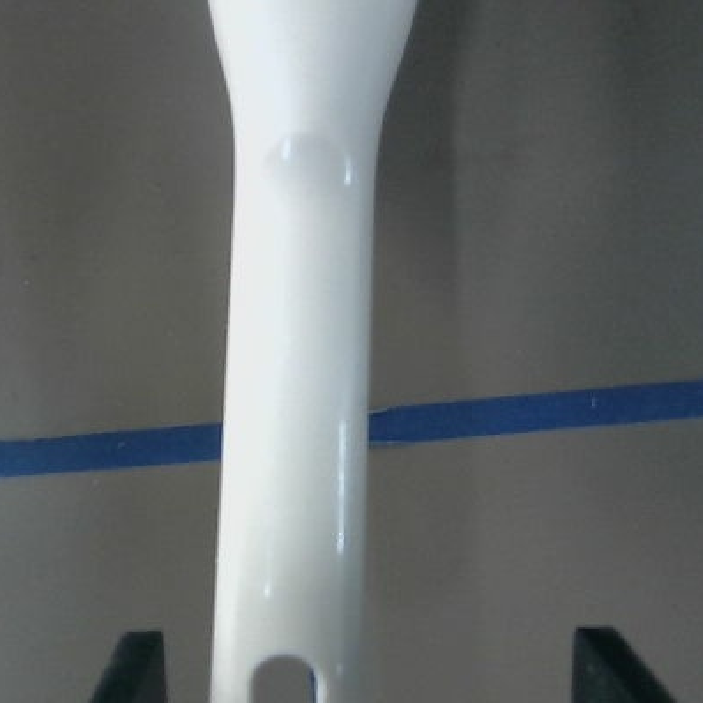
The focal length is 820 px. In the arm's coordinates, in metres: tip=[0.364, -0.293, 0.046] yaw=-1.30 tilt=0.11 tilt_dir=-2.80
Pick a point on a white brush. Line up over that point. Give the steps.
White brush: at (292, 382)
Spot straight below the gripper: (367, 665)
Error right in the image ≈ -0.013 m
Error up in the image ≈ 0.062 m
Image right, in the arm's axes = (cos(yaw), sin(yaw)) = (cos(-1.30), sin(-1.30)) = (0.267, -0.964)
Image up, in the arm's axes = (-sin(yaw), cos(yaw)) = (0.964, 0.267)
Move = error right × image right + error up × image up = -0.013 × (0.267, -0.964) + 0.062 × (0.964, 0.267) = (0.056, 0.029) m
Goal = tip + move = (0.364, -0.293) + (0.056, 0.029) = (0.420, -0.264) m
Length of the move = √(0.056² + 0.029²) = 0.063 m
Already lined up (within 0.02 m)? 0.063 ≥ 0.02, so no
